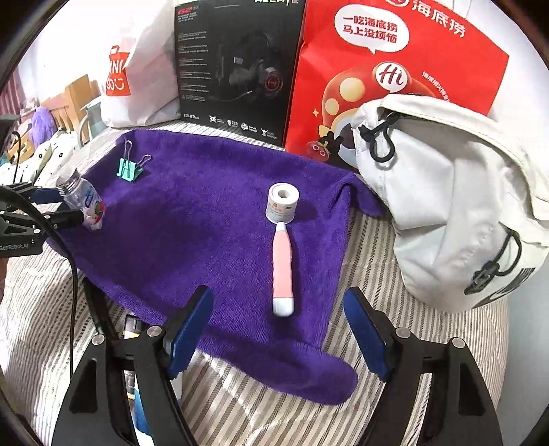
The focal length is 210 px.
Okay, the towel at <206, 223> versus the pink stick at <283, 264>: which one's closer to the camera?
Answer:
The pink stick.
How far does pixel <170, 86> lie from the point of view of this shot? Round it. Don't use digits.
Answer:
Twenty-seven centimetres.
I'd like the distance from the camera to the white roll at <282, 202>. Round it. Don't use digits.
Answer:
Nineteen centimetres.
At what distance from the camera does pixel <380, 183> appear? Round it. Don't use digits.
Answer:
Fifteen centimetres.
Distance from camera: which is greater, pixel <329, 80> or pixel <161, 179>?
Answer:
Pixel <161, 179>.
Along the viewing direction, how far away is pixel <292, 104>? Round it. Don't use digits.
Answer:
Twenty-four centimetres.
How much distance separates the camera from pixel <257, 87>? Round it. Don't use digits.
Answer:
Twenty-four centimetres.
